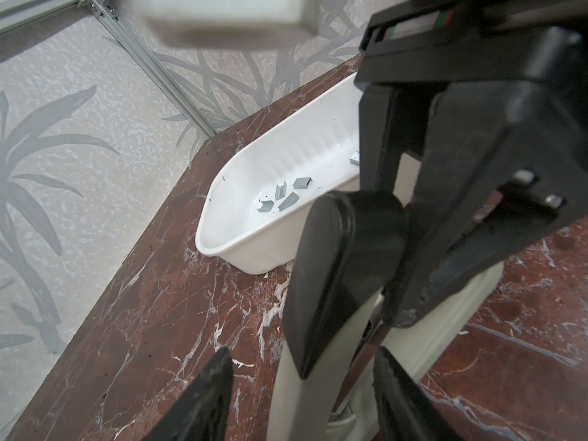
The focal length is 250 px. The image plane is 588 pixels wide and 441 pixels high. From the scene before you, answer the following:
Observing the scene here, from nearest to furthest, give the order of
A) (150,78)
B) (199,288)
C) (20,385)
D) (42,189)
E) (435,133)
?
(435,133)
(199,288)
(20,385)
(42,189)
(150,78)

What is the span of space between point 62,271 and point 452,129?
647 mm

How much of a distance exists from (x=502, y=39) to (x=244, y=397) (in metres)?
0.237

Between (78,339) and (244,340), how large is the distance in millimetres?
382

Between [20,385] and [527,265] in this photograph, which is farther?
[20,385]

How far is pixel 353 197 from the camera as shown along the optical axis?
7.4cm

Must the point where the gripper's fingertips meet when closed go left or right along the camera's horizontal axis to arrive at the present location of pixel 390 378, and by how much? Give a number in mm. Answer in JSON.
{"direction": "right", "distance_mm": 27}

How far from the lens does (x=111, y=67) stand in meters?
0.619

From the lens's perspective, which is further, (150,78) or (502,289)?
(150,78)

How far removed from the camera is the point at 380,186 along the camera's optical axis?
96 millimetres

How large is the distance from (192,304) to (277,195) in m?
0.166

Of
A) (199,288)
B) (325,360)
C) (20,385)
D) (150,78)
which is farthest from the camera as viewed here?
(150,78)

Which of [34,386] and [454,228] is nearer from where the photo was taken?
[454,228]

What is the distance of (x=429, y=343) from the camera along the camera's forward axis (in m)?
0.105

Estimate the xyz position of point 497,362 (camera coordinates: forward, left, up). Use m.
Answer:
(0.127, -0.108, -0.070)

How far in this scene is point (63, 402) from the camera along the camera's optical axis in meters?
0.342

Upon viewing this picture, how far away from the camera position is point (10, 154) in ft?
1.506

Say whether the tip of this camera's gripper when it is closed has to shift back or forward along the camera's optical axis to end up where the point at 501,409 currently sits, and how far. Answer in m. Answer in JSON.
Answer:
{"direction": "forward", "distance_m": 0.023}

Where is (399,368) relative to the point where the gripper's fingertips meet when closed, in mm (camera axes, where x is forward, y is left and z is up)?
(-17, -31, 6)

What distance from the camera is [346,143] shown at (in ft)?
1.041

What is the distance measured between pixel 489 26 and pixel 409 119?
0.032 meters

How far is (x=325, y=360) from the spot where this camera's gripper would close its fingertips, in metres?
0.014

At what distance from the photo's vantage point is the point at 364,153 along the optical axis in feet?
0.321

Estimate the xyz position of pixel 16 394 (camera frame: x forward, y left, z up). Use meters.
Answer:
(0.413, 0.443, -0.259)

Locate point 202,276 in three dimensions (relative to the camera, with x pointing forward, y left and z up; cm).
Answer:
(33.1, 11.9, -6.9)

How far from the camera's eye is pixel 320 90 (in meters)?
0.487

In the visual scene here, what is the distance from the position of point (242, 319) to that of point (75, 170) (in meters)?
0.525
